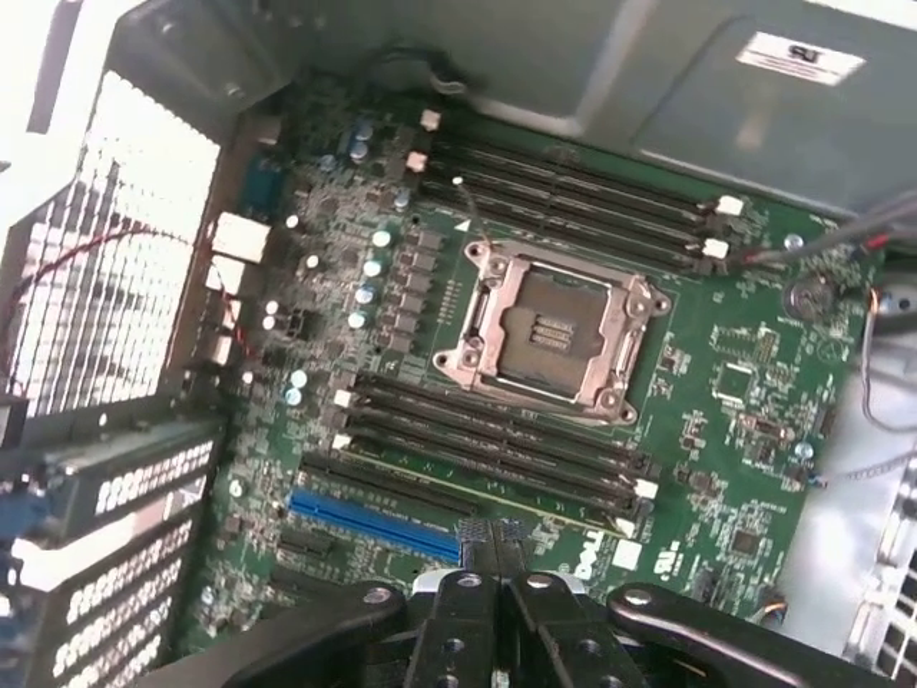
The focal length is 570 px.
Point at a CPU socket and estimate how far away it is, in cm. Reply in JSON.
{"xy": [555, 323], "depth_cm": 27.8}
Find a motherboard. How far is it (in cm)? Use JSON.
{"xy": [510, 323], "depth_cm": 27.8}
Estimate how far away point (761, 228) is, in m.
0.27
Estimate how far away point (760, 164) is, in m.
0.25
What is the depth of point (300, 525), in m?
0.29
